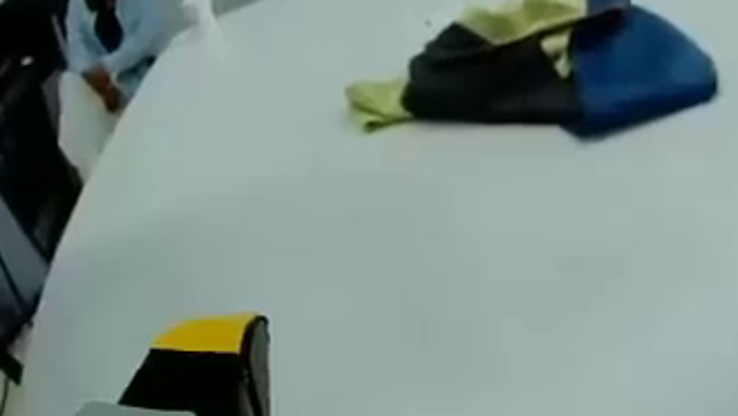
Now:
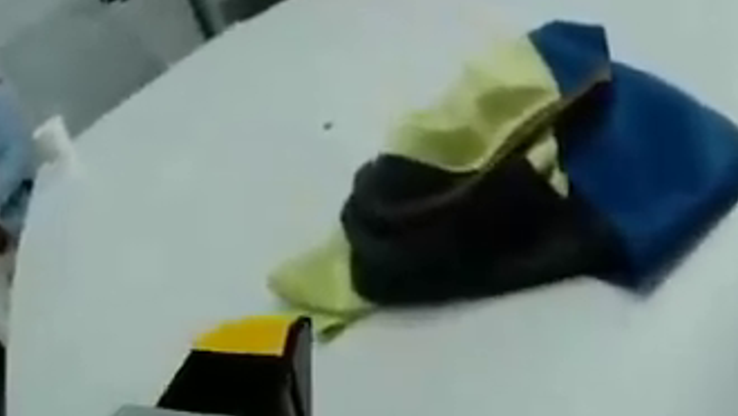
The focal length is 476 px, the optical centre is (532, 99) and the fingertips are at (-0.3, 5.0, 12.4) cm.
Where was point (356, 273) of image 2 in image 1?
[406, 96]
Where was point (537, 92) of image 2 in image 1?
[569, 9]
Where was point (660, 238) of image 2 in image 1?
[614, 112]
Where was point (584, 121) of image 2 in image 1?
[597, 34]
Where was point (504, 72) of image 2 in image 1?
out of view
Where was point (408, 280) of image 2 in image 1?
[437, 101]
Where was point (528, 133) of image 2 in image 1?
[550, 28]
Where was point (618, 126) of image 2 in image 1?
[619, 40]
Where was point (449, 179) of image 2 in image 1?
[487, 44]
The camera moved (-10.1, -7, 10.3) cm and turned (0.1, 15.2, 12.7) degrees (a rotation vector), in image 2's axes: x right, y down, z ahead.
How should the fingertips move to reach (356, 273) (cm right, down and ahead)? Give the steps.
Match in image 1: (406, 96)
Lens distortion: too large to triangulate
Depth ≈ 24.5 cm
Right of the camera ≈ -10.0 cm
Down from the camera ≈ 9.9 cm
Offset = (right, down, depth) - fingertips = (-10.0, 9.9, 24.5) - (-0.3, 5.0, 12.4) = (-9.7, 4.9, 12.1) cm
Between the fingers? no
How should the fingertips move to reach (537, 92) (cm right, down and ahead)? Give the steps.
Match in image 1: (569, 9)
Lens distortion: small
Corrected for the turn = (569, 9) rotated by (-0.1, -15.2, -12.7) degrees = (421, 16)
Disparity in x = 421 - 537 = -116 px
Pixels from centre = 421 - 532 = -111 px
Depth = (focal length · move right - pixels from centre · move ahead) / disparity = (476 · (-10.1) - (-111) · 10.3) / (-116) = (-4807.6 - (-1143.3)) / (-116) = -3664.3 / (-116) = 31.6 cm
Right of the camera = (x - centre x) · depth / focal length = (537 - 532) · 31.6 / 476 = 0.3 cm
Down from the camera = (y - centre y) · depth / focal length = (92 - 99) · 31.6 / 476 = -0.5 cm
Offset = (right, down, depth) - fingertips = (0.3, -0.5, 31.6) - (-0.3, 5.0, 12.4) = (0.6, -5.5, 19.2) cm
Between the fingers? no
